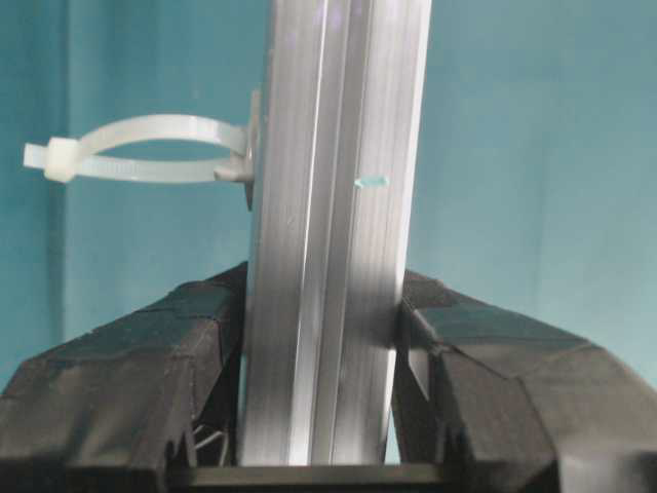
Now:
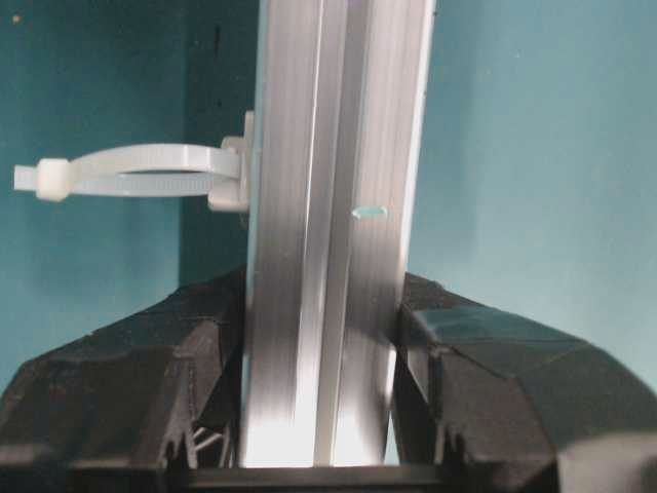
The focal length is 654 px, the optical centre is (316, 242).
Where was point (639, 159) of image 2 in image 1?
[441, 144]
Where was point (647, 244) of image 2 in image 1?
[447, 179]
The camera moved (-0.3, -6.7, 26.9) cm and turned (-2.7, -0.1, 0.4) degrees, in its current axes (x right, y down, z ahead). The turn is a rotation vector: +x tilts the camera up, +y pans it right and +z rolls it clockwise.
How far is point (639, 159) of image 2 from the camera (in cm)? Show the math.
Same point in image 1: (441, 144)
Lens distortion: small
Without the rotation = (441, 144) rotated by (2.7, 0.1, -0.4) degrees = (442, 111)
Disparity in x = 442 − 639 = -197 px
Pixels from centre = 442 − 316 = 126 px
Depth = (focal length × move right − pixels from centre × move ahead) / disparity = (654 × (-0.3) − 126 × 26.9) / (-197) = (-196.2 − 3389.4) / (-197) = -3585.6 / (-197) = 18.2 cm
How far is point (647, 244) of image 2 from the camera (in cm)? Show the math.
Same point in image 1: (447, 179)
Lens distortion: small
Without the rotation = (447, 179) rotated by (2.7, 0.1, -0.4) degrees = (448, 147)
Disparity in x = 448 − 647 = -199 px
Pixels from centre = 448 − 316 = 132 px
Depth = (focal length × move right − pixels from centre × move ahead) / disparity = (654 × (-0.3) − 132 × 26.9) / (-199) = (-196.2 − 3550.8) / (-199) = -3747 / (-199) = 18.8 cm
